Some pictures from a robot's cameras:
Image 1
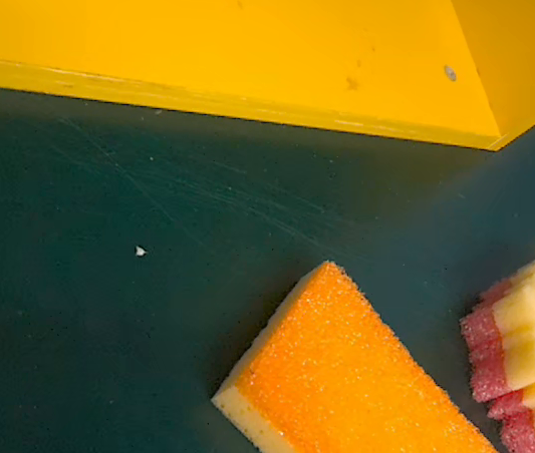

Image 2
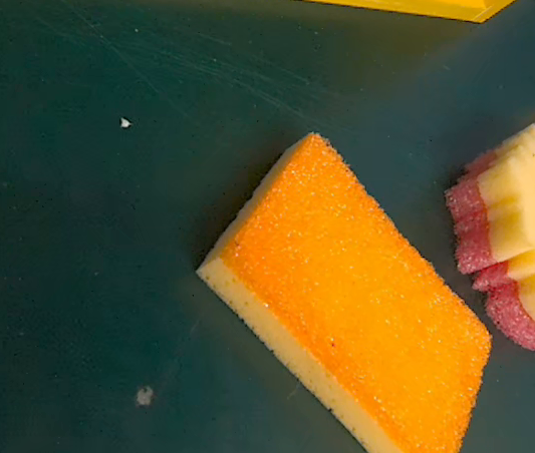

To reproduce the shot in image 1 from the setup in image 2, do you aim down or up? up
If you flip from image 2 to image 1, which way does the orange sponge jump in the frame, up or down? down
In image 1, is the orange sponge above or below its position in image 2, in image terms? below
